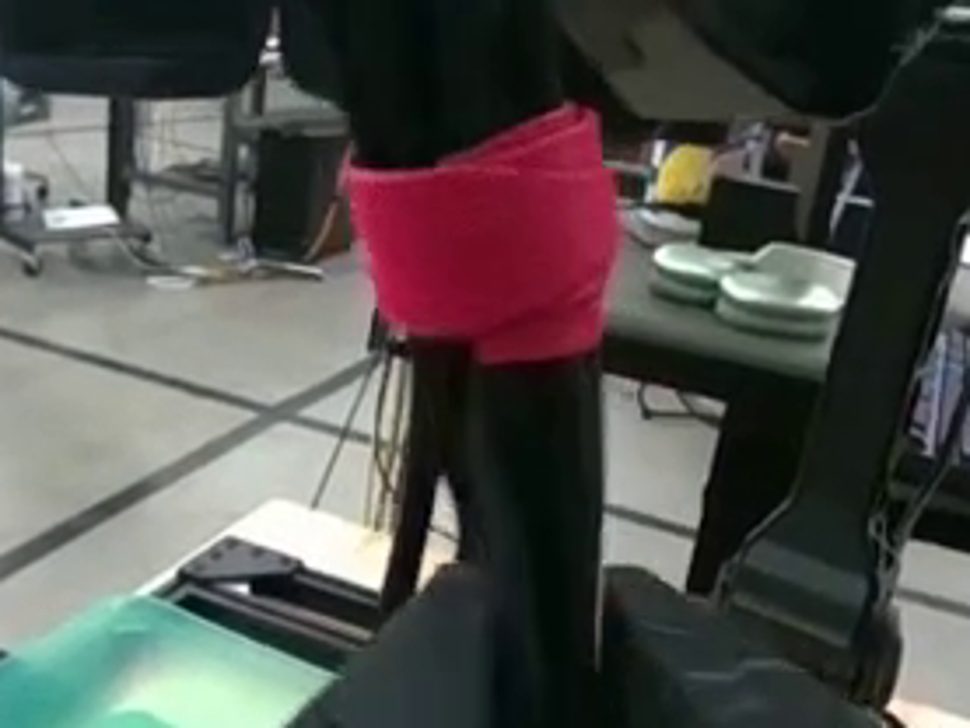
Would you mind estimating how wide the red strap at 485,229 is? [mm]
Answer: The red strap at 485,229: about 20 millimeters.
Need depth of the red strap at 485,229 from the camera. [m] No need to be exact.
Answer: Depth: 0.09 meters.
